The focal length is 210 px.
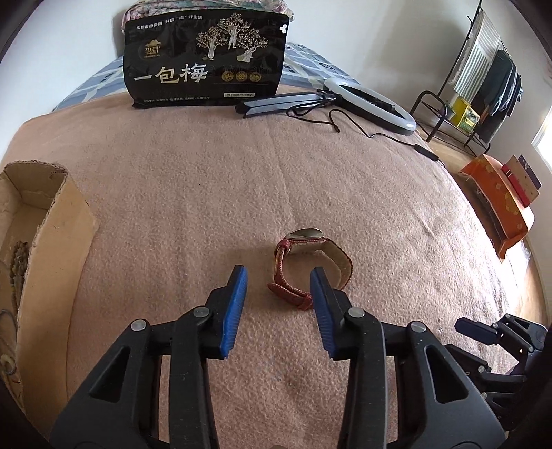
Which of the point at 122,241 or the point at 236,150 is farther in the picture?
the point at 236,150

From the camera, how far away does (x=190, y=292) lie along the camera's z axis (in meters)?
0.130

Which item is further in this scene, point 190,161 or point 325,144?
point 325,144

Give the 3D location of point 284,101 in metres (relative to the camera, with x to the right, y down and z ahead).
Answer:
(0.012, -0.174, 0.287)

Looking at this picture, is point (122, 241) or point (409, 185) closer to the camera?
point (122, 241)

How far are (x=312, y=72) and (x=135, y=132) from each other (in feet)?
1.891

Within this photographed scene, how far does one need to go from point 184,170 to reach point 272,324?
160 millimetres

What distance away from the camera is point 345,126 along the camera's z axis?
1.062 feet

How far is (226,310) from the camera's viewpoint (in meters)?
0.078

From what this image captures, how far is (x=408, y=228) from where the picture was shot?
0.697 ft

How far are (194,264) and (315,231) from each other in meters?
0.092

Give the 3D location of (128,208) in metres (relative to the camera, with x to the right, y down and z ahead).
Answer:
(-0.131, -0.008, 0.155)

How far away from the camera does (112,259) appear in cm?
12.6

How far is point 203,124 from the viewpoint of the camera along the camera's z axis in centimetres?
24.5

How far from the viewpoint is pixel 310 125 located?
0.971ft

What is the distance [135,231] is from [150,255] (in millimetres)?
27

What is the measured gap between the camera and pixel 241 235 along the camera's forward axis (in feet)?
0.544

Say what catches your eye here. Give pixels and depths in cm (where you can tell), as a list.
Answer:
- orange box (500, 204)
- cardboard box (51, 221)
- red-strapped watch (310, 266)
- black snack bag (207, 59): 22.1 cm
- ring light (372, 103)
